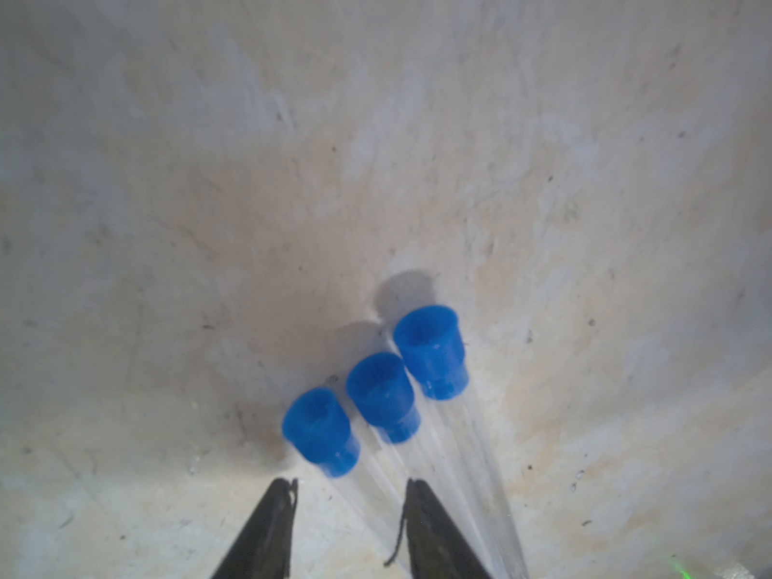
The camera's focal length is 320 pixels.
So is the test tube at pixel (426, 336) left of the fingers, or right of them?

For the test tube at pixel (426, 336), it's right.

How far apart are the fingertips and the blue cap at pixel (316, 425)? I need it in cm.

I estimate 2.9 cm.

